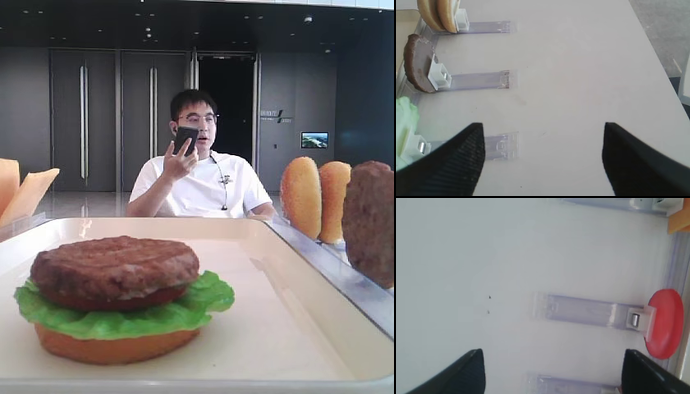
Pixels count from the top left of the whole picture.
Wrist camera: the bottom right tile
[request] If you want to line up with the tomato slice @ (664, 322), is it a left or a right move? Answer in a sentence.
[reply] Relative to the end effector, the tomato slice @ (664, 322) falls on the right.
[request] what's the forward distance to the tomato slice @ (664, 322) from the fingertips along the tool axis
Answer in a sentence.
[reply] To be level with the tomato slice @ (664, 322), the gripper must still advance 13.0 cm.
